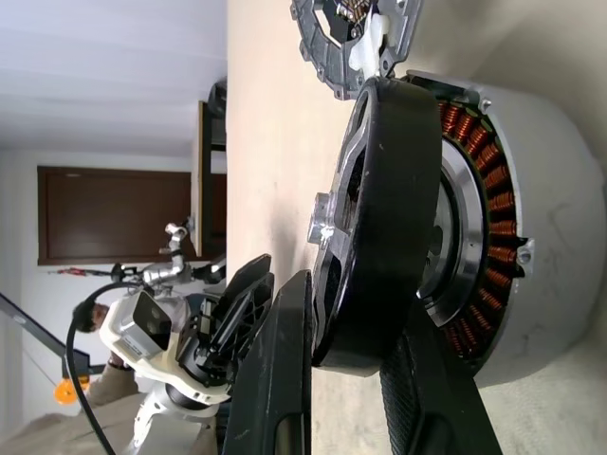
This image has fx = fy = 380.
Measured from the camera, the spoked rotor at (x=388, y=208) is 6 cm away.
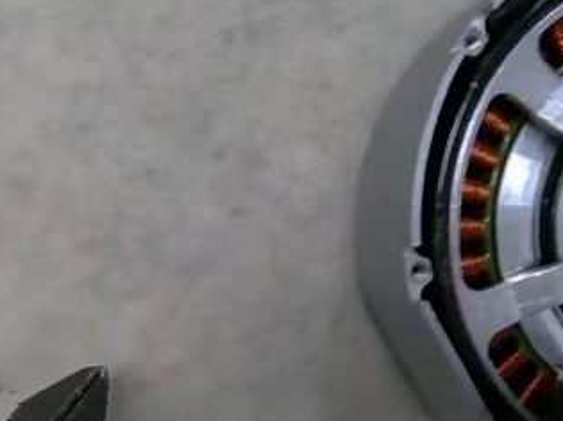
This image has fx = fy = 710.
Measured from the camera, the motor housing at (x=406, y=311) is 10 cm away.
